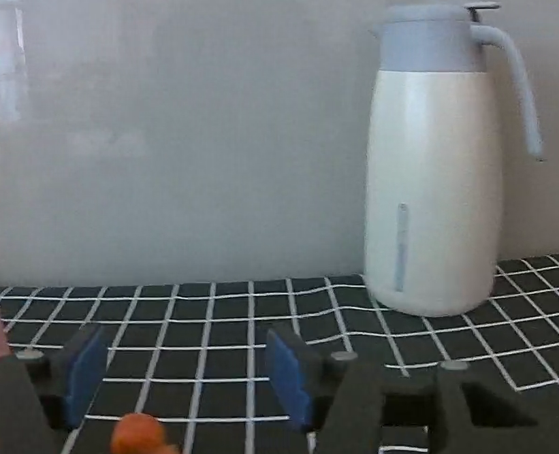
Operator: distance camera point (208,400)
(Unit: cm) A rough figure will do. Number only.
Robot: 35
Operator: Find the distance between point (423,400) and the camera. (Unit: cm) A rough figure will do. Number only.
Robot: 9
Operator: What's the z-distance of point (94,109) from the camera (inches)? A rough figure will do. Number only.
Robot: 20
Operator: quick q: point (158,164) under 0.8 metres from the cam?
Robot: yes
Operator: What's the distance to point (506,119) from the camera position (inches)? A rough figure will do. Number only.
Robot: 20
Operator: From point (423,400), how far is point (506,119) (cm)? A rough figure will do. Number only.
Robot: 51
